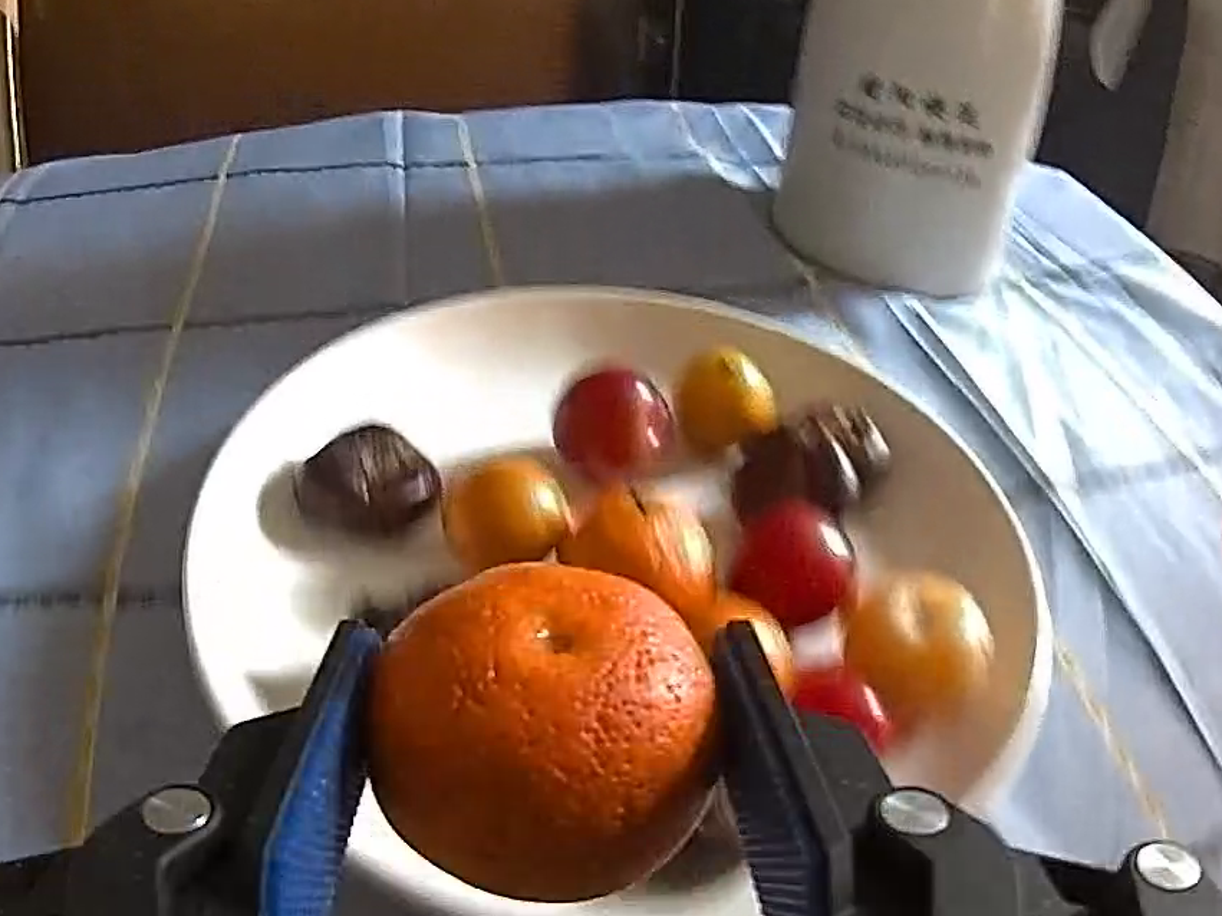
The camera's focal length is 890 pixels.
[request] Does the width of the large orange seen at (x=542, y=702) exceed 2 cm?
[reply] yes
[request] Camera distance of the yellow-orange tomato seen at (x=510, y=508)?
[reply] about 24.9 cm
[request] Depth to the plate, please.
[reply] about 33.1 cm
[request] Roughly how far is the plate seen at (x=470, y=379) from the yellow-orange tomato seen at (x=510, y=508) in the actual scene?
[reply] about 9.4 cm
